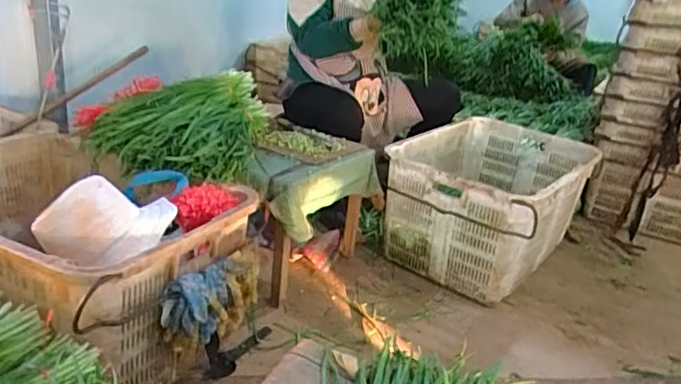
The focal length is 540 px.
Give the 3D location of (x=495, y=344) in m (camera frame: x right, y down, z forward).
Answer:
(0.393, 0.388, 1.384)

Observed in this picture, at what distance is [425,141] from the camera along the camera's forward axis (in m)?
1.78

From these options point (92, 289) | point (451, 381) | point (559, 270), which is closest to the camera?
point (451, 381)

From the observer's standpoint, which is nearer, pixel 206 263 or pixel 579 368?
pixel 206 263

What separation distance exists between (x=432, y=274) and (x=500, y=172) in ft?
1.93

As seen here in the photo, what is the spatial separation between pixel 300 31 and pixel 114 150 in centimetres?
67.2

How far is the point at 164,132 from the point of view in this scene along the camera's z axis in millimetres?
1172

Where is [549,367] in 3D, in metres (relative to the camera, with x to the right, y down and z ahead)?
(0.510, 0.429, 1.330)

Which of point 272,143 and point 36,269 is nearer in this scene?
point 36,269

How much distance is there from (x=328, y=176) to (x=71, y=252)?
620mm

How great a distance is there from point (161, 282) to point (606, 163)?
171.0 centimetres

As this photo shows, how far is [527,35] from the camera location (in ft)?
8.07

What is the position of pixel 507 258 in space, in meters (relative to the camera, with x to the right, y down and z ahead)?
(0.444, 0.178, 1.451)

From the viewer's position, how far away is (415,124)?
1.90m

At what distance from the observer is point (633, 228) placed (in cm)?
205.6

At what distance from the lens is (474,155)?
2016 mm

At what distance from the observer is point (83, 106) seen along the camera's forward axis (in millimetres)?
1384

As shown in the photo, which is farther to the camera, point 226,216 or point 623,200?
point 623,200

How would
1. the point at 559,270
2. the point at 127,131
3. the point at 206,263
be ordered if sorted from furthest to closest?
the point at 559,270, the point at 127,131, the point at 206,263

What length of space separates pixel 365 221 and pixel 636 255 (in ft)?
3.27

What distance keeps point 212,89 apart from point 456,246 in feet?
2.55

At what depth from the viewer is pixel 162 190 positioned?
43.84 inches

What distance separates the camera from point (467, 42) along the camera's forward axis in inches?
105.16
